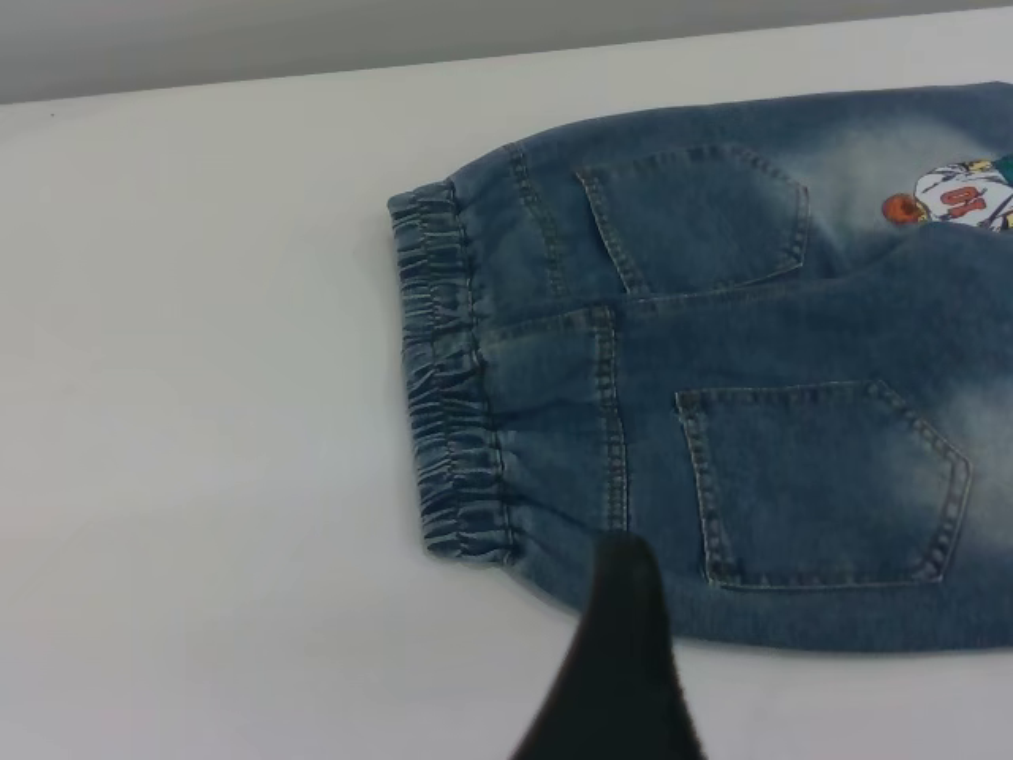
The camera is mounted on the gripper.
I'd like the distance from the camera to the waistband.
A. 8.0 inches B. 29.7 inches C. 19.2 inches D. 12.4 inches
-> C
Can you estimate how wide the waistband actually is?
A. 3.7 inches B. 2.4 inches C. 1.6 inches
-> C
